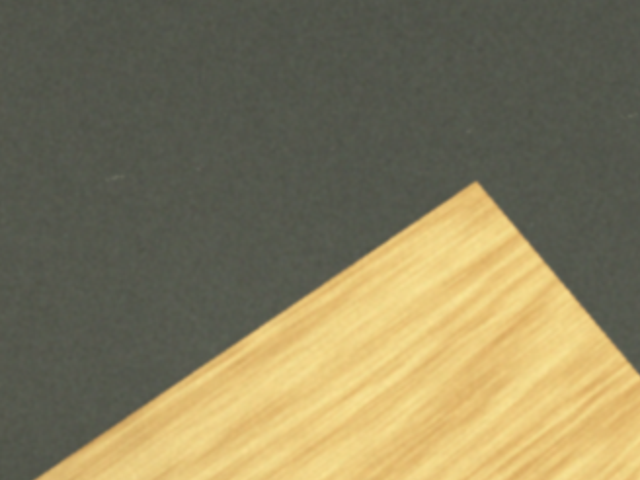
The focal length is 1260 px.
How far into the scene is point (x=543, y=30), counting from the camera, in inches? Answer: 21.7 inches
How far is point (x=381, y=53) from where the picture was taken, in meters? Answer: 0.533 meters
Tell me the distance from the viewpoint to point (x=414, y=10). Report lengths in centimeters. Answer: 54.4 centimeters
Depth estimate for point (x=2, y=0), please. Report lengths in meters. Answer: 0.514 meters
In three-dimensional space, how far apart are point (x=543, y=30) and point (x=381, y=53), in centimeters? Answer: 7.6 centimeters
